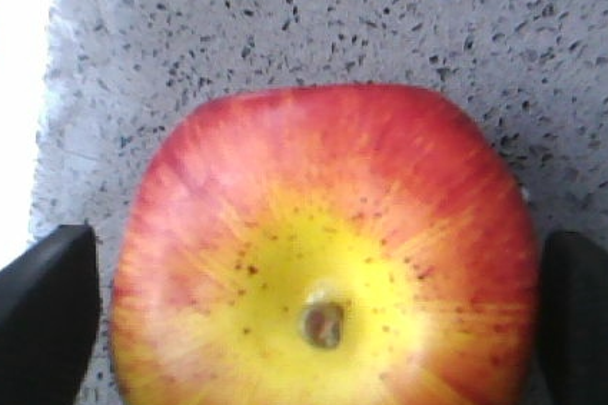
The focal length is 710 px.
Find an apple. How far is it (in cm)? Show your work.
Location: (326, 289)
Edge pixels: (115, 276), (537, 276)
Span in pixels = 537 - 115 = 422 px
True span ≈ 6.2 cm
Depth = focal length × true span / span in pixels = 710 × 6.2 / 422 = 10.4 cm
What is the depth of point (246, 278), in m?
0.101
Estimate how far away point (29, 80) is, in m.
0.173
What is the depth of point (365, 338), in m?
0.100
